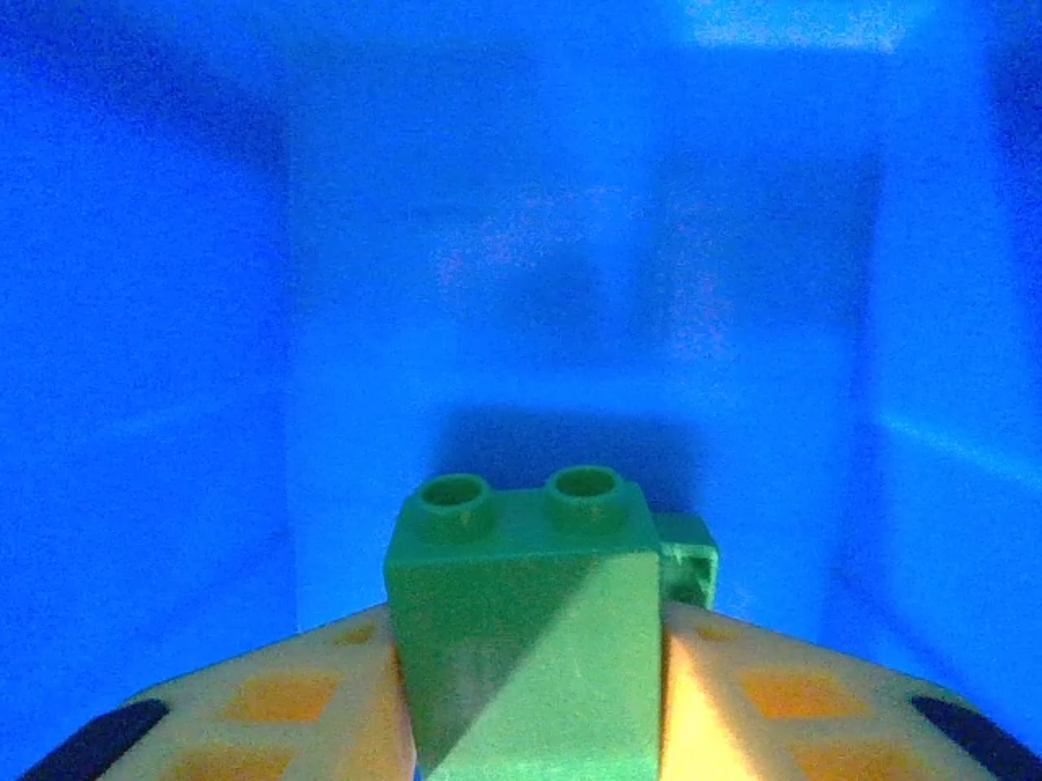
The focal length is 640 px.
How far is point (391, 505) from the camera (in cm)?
14.7
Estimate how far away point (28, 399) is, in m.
0.09
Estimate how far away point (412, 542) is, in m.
0.08
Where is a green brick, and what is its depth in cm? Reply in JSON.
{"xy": [523, 593], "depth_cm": 7.6}
